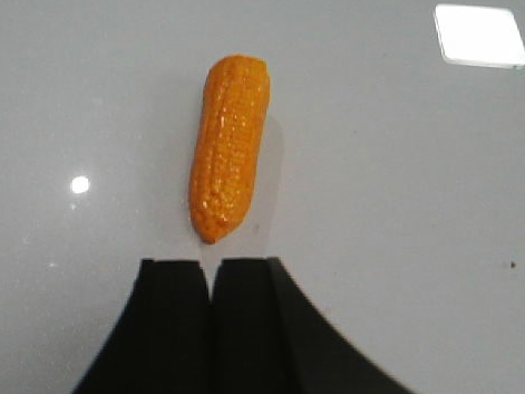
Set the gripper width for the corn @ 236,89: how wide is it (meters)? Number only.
0.038
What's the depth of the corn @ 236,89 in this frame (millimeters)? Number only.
346
